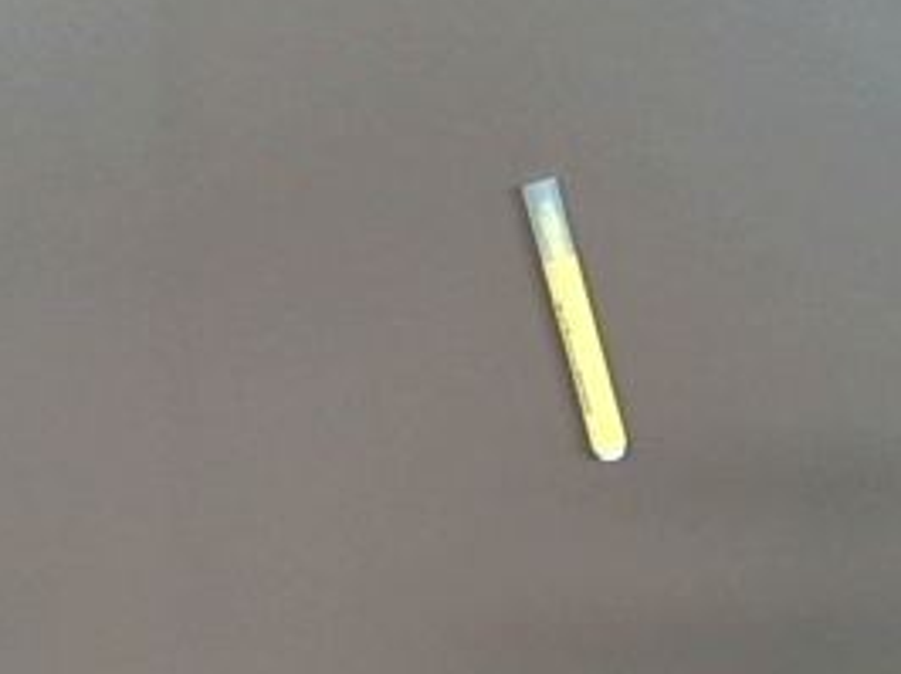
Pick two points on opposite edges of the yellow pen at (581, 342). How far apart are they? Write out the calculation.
Real size ≈ 13.1 cm
Edge pixels: (539, 184), (613, 459)
Size in the image = √((613 − 539)² + (459 − 184)²) = 285 px
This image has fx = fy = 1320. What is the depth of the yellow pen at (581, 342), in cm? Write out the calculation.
Depth = focal length × real size / size in the image = 1320 × 13.1 / 285 = 60.7 cm
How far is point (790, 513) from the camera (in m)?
0.623
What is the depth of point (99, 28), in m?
0.563
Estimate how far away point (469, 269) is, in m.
0.592
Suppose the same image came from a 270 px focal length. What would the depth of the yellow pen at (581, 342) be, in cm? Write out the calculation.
Depth = focal length × real size / size in the image = 270 × 13.1 / 285 = 12.4 cm
